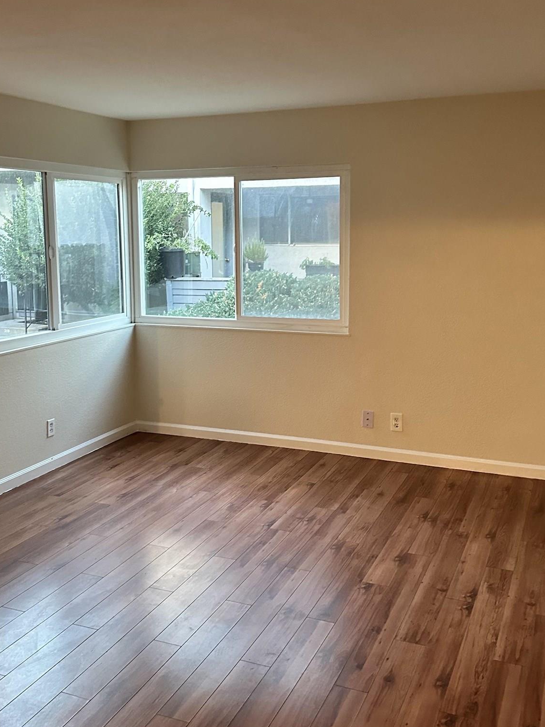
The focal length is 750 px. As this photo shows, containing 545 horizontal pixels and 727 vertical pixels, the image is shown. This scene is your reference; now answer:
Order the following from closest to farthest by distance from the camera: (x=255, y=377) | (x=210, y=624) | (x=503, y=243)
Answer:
(x=210, y=624), (x=503, y=243), (x=255, y=377)

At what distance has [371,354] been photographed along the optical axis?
204 inches

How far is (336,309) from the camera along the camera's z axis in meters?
5.29

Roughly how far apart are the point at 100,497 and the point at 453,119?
3.24 metres

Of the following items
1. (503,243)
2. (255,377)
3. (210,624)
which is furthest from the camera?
(255,377)

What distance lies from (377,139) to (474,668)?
3.33 meters

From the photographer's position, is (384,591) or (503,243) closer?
(384,591)

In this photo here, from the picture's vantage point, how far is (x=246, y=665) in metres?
2.86

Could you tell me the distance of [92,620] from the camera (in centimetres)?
316

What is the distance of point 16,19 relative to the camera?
2.74 meters

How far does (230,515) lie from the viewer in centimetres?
433

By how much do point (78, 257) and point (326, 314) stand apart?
1.82m

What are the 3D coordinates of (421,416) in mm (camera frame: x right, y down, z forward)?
(1006, 353, 5114)

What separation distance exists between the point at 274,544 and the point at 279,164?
8.76ft

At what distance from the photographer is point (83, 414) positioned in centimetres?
536

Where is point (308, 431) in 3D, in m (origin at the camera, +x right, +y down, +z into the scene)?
(0.26, 0.49, 5.49)

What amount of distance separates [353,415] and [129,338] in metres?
1.87

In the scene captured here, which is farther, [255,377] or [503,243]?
[255,377]

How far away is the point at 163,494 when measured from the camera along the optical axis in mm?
4651

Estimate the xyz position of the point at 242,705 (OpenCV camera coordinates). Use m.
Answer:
(-0.10, 1.17, 2.63)

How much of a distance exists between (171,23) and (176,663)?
96.2 inches

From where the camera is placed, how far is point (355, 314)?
518cm

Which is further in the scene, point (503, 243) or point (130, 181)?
point (130, 181)
